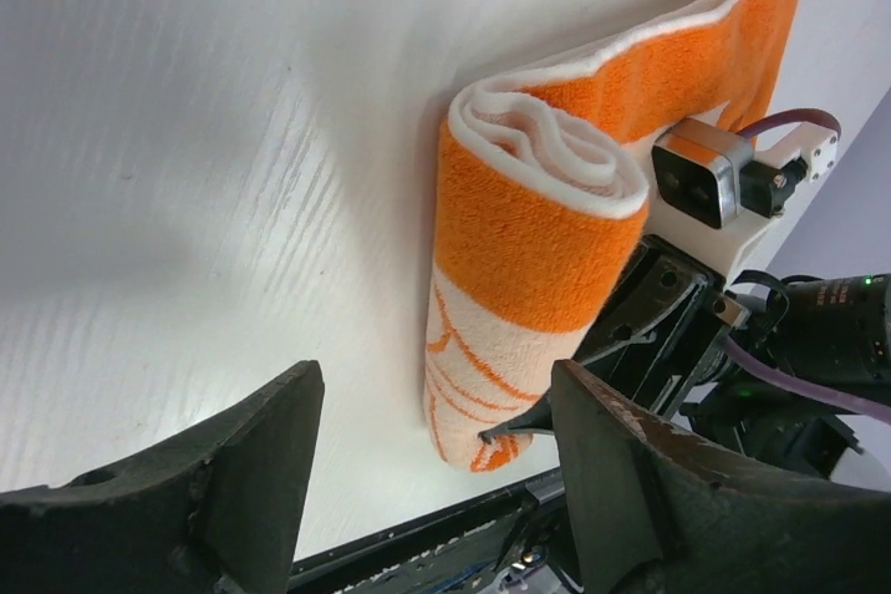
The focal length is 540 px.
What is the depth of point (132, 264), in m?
0.13
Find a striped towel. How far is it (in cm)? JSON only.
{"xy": [551, 127], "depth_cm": 16.3}
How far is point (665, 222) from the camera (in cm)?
26.4
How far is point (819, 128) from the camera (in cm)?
23.7
